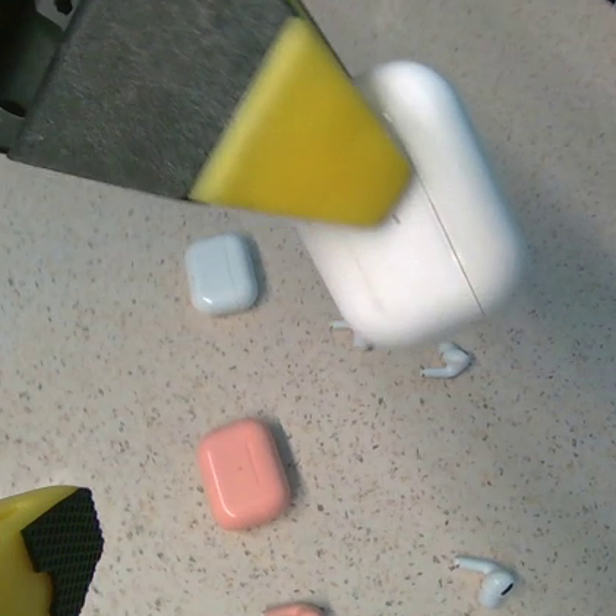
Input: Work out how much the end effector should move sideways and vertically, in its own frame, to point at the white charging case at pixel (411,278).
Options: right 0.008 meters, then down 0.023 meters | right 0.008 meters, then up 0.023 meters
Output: right 0.008 meters, then up 0.023 meters
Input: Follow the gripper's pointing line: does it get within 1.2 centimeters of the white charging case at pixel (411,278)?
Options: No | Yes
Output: No
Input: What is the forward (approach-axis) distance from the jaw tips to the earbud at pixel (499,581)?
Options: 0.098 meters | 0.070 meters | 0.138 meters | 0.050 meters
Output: 0.138 meters
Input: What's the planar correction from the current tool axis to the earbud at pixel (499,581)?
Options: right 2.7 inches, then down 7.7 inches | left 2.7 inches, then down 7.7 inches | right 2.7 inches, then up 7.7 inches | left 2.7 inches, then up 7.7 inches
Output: right 2.7 inches, then down 7.7 inches
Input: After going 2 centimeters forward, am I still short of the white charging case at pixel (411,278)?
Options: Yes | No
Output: Yes
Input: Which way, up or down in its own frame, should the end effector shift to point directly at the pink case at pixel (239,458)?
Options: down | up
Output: down
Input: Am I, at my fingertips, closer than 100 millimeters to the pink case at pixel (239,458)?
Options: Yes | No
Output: No
